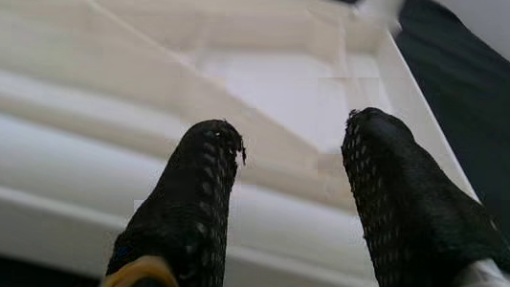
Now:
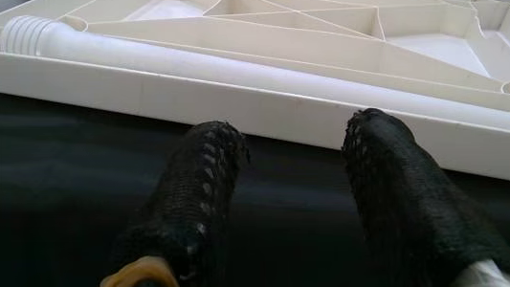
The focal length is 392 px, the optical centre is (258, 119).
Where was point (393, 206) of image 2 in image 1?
on the gripper
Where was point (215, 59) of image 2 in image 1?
out of view
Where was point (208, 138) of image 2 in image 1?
on the gripper
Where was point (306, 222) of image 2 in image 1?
out of view
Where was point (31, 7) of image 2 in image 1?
out of view
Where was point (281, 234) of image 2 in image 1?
out of view
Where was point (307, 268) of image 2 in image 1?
out of view
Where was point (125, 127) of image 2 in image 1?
out of view
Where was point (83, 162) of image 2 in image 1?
out of view
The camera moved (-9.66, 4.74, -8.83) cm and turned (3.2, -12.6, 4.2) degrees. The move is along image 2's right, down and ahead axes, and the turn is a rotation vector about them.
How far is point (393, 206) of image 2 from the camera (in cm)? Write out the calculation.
Match in image 1: it moves with the camera, so can't triangulate
Depth ≈ 6.8 cm
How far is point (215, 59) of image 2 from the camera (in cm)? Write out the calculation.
Match in image 1: out of view, so can't triangulate
Depth ≈ 26.9 cm
